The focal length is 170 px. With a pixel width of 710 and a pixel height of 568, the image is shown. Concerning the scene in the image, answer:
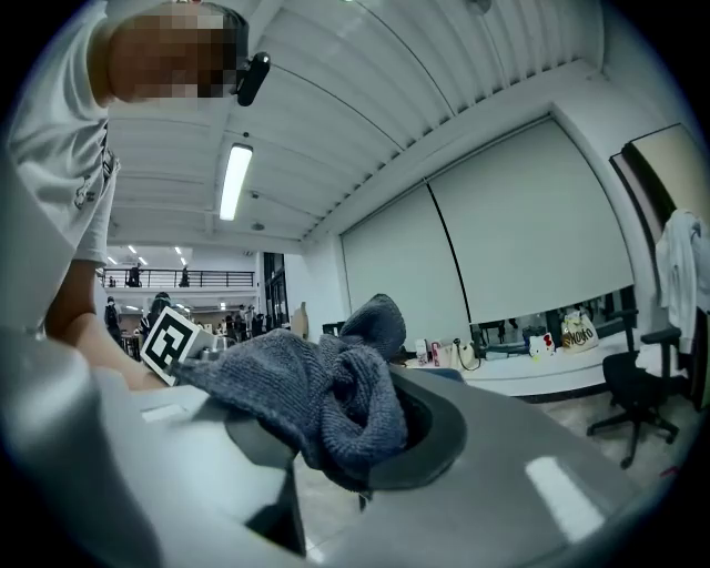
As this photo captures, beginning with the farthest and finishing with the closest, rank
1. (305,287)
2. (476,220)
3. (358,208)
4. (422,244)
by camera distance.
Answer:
(305,287) → (358,208) → (422,244) → (476,220)

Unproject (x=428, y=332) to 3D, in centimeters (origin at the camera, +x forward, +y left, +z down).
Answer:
(190.3, -94.1, 62.0)

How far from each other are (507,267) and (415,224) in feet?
3.846

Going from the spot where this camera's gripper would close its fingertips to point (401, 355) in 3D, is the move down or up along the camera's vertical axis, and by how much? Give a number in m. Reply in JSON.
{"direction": "down", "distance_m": 0.906}

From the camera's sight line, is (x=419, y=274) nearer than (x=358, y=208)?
Yes

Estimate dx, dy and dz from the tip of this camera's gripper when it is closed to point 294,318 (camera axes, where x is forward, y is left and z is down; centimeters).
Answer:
(397.0, 144.5, 89.4)

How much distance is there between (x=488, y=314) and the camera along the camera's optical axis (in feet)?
4.579

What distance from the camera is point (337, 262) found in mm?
2952

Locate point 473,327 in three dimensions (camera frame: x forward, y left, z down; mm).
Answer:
(1537, -1298, 495)

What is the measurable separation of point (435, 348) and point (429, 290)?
685 millimetres

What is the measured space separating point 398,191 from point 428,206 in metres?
0.485

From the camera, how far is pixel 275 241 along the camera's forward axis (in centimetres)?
337.4

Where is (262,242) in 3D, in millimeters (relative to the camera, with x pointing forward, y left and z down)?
(3175, 1841, -809)

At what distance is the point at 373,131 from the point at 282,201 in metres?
1.607

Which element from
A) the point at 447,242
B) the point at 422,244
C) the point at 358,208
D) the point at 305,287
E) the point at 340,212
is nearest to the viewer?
the point at 447,242

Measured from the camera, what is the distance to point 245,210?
226.9cm

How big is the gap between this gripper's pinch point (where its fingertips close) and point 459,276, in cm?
193.8

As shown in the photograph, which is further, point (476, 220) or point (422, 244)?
point (422, 244)

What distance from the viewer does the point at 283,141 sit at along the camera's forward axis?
137.7 cm

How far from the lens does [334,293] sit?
2.938m

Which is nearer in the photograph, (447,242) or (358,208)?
(447,242)

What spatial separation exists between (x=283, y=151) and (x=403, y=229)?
1744 mm

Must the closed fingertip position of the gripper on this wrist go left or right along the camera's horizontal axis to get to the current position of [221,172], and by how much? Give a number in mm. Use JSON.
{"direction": "left", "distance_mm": 1467}

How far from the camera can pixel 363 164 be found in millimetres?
1916

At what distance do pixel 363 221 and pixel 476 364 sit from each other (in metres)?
2.505

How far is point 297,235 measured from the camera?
11.362 feet

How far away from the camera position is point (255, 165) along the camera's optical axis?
5.151ft
